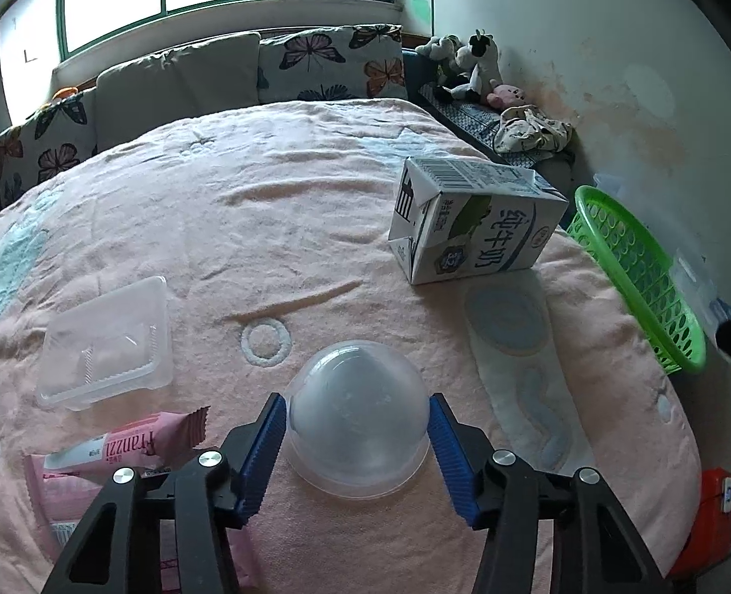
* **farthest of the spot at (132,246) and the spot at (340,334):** the spot at (132,246)
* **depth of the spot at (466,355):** 0.16 m
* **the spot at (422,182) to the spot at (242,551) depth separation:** 0.06 m
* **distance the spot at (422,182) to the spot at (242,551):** 0.19 m
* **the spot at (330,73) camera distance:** 0.85 m
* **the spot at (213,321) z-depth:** 0.15 m
